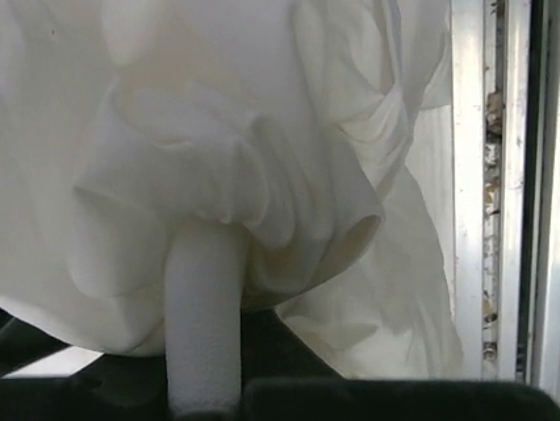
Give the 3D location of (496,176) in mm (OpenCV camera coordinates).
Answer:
(103, -16, 254)

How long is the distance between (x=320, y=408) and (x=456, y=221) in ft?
0.811

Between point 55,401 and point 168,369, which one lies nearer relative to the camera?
point 55,401

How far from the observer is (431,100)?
238 mm

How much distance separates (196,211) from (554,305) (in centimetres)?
24.7

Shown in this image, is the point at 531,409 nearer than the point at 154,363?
Yes

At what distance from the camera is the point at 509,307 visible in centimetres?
28.4

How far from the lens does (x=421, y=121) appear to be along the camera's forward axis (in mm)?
243

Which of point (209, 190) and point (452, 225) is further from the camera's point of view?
point (452, 225)

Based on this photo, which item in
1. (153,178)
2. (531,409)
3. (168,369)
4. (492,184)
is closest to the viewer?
(531,409)

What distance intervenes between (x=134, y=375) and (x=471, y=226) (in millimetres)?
227

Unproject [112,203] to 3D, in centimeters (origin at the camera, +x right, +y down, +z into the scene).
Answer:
(-3.3, -0.1, 9.8)

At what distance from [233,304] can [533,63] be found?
0.662 ft

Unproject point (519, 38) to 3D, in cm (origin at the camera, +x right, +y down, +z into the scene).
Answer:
(10.2, -7.3, 22.6)

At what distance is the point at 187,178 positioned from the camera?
0.324ft

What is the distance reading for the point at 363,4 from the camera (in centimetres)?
16.8

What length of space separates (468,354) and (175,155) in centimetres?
25.5

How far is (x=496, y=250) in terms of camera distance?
0.270 metres

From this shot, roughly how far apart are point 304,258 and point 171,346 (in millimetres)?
41

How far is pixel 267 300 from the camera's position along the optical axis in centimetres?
11.1

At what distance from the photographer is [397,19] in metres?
0.170

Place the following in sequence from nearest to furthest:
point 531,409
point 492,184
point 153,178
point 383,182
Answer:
point 531,409 < point 153,178 < point 383,182 < point 492,184

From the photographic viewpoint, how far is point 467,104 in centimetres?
24.0
